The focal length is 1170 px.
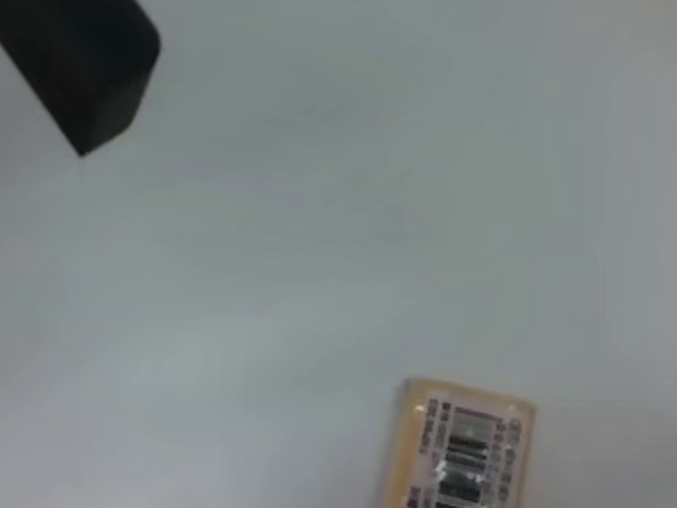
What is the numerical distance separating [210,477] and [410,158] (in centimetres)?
6.7

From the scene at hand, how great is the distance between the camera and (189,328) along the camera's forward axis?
20.7cm

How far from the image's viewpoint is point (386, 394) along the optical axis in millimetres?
206

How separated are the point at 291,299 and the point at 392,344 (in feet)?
0.064

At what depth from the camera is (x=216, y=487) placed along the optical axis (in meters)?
0.201

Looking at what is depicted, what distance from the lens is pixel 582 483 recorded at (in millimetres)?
203

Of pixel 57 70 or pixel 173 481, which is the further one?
pixel 173 481

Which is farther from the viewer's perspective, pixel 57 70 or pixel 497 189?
pixel 497 189

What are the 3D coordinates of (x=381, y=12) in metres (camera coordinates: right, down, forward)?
(0.008, -0.046, 0.223)

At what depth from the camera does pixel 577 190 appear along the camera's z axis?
0.708 ft

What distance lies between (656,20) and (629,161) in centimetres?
2.9

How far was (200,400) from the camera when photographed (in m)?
0.204

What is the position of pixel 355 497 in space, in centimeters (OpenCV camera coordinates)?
(0.3, 4.1, 20.1)

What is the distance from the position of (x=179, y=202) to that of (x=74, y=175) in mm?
20

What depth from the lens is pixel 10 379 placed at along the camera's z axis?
0.204m

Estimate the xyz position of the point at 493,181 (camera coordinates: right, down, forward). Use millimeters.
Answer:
(29, -13, 216)

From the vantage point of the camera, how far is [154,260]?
8.27 inches

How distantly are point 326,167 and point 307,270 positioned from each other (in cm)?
2.0

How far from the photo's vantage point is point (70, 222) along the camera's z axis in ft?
0.693

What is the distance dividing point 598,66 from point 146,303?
95 mm
